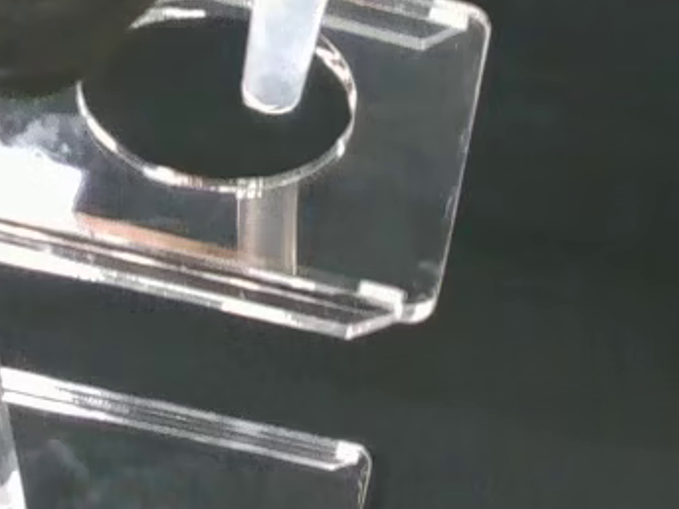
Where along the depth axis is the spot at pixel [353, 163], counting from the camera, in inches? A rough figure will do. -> 8
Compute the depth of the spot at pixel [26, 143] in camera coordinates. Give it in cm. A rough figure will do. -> 19
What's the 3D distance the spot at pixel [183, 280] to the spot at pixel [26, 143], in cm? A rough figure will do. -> 3
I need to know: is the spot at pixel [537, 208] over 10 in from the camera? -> yes
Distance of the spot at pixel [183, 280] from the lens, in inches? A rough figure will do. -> 7
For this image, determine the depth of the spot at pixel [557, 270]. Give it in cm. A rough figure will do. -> 44
